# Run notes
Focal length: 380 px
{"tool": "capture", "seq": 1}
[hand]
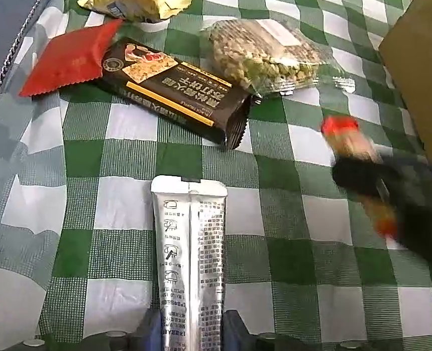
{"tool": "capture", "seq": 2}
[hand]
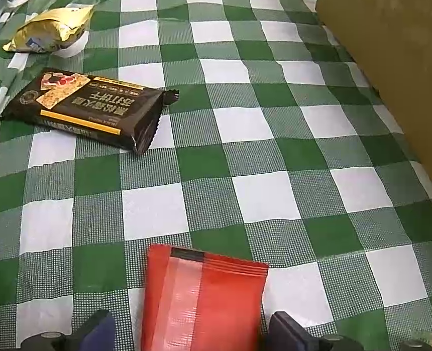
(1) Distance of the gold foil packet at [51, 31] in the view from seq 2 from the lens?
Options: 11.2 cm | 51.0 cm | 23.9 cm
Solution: 23.9 cm
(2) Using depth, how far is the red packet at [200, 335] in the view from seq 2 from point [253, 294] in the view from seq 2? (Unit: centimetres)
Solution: 2.9 cm.
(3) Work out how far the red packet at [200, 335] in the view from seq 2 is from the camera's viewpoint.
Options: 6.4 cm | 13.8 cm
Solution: 13.8 cm
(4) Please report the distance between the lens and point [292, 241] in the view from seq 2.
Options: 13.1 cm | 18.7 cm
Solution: 18.7 cm
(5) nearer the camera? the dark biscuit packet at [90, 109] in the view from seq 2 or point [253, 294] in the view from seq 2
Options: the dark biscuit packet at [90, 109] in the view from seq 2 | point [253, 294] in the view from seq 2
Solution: point [253, 294] in the view from seq 2
